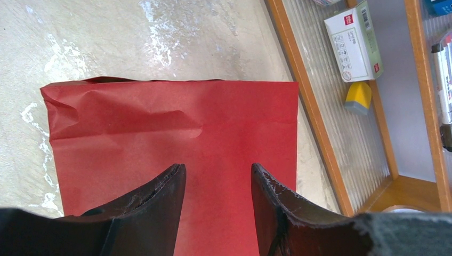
Is a small rightward camera yaw a good way to centre the red paper at pixel 130,127? no
If the camera pans steadily, which direction, right or left, keeps the red paper at pixel 130,127 in view the longest? left
In a list sorted by increasing x-coordinate, would an object exactly at the image centre come before or after the white box at pixel 349,25? before
